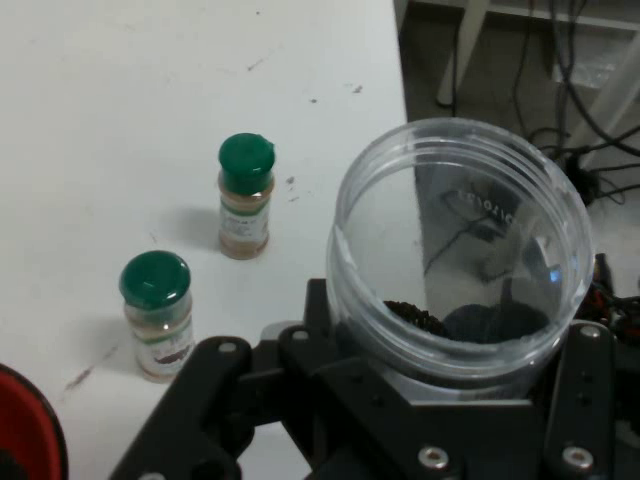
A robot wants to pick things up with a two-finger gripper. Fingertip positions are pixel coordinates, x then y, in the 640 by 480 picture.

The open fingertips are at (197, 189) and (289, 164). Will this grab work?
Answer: Yes

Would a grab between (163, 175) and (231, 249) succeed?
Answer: No

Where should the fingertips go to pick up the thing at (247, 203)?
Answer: [[203, 180], [291, 184]]

